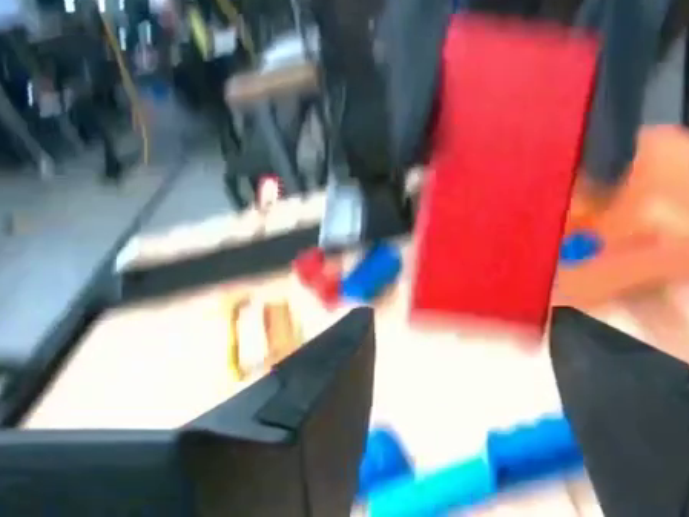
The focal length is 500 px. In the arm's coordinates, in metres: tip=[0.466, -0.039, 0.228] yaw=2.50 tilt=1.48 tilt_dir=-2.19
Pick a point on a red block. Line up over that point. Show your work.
Red block: at (519, 66)
Spot straight below the gripper: (461, 332)
Error right in the image ≈ 0.022 m
Error up in the image ≈ 0.012 m
Image right, in the arm's axes = (cos(yaw), sin(yaw)) = (cos(2.50), sin(2.50)) = (-0.801, 0.598)
Image up, in the arm's axes = (-sin(yaw), cos(yaw)) = (-0.598, -0.801)
Move = error right × image right + error up × image up = 0.022 × (-0.801, 0.598) + 0.012 × (-0.598, -0.801) = (-0.025, 0.004) m
Goal = tip + move = (0.466, -0.039) + (-0.025, 0.004) = (0.441, -0.035) m
Length of the move = √((-0.025)² + 0.004²) = 0.025 m
Lined up to begin with (within 0.02 m)? 0.025 ≥ 0.02, so no
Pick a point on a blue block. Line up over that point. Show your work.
Blue block: at (375, 272)
Spot straight below the gripper: (461, 332)
Error right in the image ≈ -0.092 m
Error up in the image ≈ 0.350 m
Image right, in the arm's axes = (cos(yaw), sin(yaw)) = (cos(2.50), sin(2.50)) = (-0.801, 0.598)
Image up, in the arm's axes = (-sin(yaw), cos(yaw)) = (-0.598, -0.801)
Move = error right × image right + error up × image up = -0.092 × (-0.801, 0.598) + 0.350 × (-0.598, -0.801) = (-0.136, -0.335) m
Goal = tip + move = (0.466, -0.039) + (-0.136, -0.335) = (0.330, -0.374) m
Length of the move = √((-0.136)² + (-0.335)²) = 0.362 m
Lined up to begin with (within 0.02 m)? 0.362 ≥ 0.02, so no
